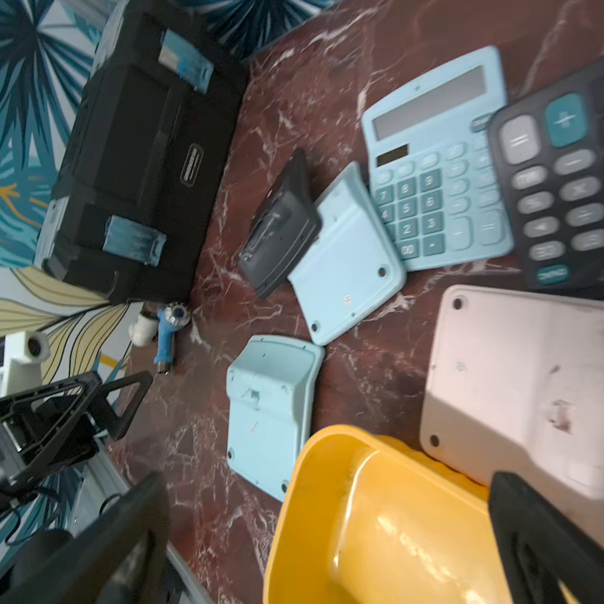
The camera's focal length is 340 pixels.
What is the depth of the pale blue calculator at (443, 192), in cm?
26.1
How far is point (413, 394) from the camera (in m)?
0.277
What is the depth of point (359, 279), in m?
0.306
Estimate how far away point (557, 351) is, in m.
0.188
